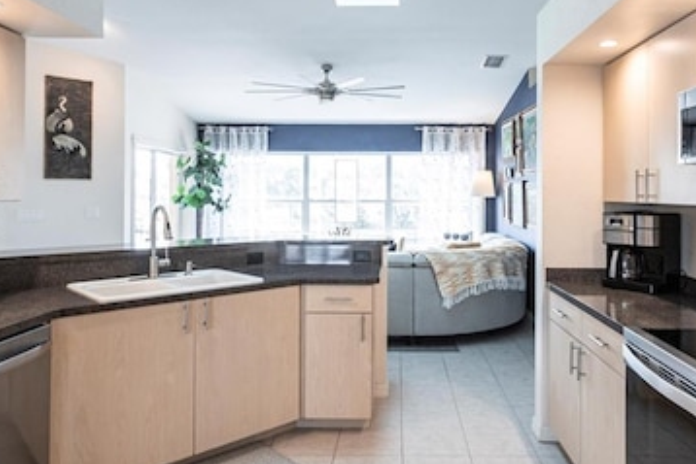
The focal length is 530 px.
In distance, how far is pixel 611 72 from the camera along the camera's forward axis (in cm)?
252

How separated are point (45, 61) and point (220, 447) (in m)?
4.17

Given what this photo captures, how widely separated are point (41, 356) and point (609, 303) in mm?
2208

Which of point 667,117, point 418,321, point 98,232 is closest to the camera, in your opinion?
point 667,117

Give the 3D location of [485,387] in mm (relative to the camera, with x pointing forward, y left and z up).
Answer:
(3576, -951, -1053)

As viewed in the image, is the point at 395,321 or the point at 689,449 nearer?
the point at 689,449

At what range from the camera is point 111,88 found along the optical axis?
5.57 m

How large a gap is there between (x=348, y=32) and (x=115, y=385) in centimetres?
350

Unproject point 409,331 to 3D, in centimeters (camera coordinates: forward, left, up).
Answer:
(462, -56, -86)

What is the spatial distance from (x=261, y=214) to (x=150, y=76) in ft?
8.46

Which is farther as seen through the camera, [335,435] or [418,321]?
[418,321]

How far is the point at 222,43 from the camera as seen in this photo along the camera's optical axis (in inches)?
197

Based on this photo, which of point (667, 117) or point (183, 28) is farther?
point (183, 28)

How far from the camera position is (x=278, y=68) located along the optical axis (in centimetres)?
565

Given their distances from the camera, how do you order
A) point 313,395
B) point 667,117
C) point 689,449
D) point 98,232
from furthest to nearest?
1. point 98,232
2. point 313,395
3. point 667,117
4. point 689,449

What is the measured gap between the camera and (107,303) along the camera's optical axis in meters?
2.28

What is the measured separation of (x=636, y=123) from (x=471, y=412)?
190 cm

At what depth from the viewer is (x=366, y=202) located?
7879mm

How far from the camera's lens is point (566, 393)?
2397mm

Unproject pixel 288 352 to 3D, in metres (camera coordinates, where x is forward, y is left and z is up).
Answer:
(2.85, 0.29, -0.63)

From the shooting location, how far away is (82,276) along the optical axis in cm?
273

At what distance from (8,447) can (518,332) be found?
4.14m

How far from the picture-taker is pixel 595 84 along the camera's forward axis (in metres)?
2.64
